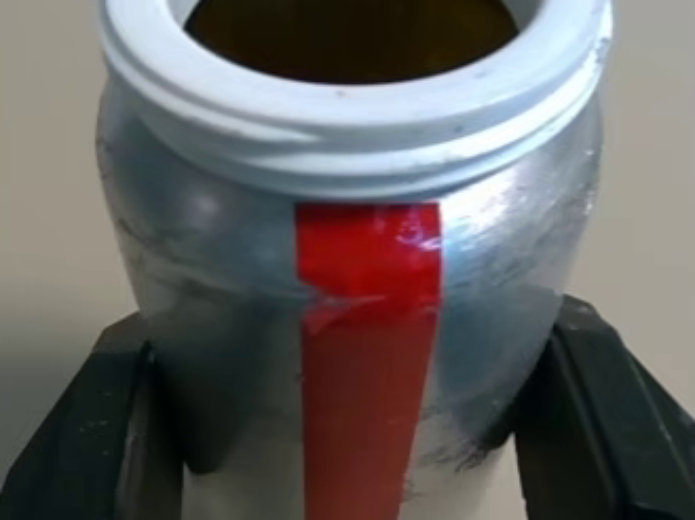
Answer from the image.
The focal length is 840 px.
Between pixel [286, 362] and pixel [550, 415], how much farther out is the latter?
20 millimetres
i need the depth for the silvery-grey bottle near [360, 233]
70 millimetres
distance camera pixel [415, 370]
80 millimetres
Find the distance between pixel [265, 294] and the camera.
73 millimetres
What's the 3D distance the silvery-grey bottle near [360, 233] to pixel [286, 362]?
16 millimetres
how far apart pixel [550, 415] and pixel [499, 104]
46 millimetres
